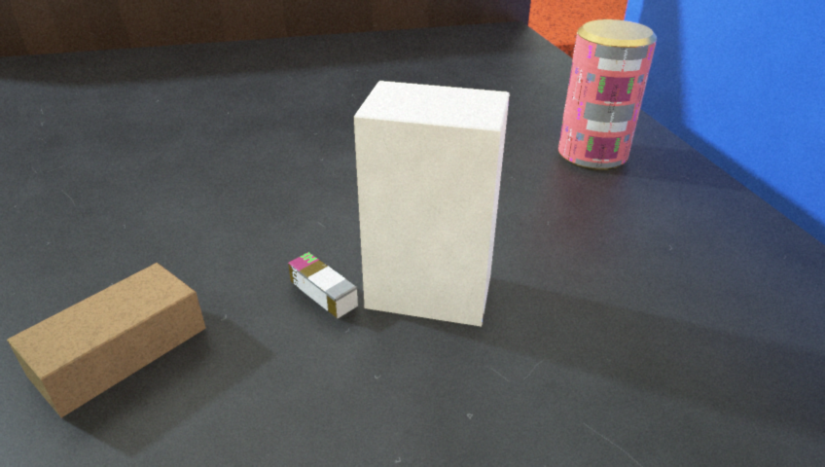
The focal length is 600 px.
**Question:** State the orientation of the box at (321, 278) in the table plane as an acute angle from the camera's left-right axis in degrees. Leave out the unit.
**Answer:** 46

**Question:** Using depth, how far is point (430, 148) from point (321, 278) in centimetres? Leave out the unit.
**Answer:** 13.0

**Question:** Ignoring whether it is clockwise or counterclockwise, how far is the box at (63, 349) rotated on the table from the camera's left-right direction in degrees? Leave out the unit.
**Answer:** 49

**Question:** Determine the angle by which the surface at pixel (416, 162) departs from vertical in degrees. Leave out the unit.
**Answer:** 0

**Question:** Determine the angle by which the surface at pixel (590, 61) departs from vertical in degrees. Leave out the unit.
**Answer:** 0

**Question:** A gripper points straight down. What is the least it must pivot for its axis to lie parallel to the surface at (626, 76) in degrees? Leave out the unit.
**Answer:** 0

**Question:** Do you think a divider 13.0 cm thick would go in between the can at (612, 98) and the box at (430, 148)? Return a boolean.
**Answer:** true

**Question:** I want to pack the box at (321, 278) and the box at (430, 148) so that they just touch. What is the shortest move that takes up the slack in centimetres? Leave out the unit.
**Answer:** 0.5

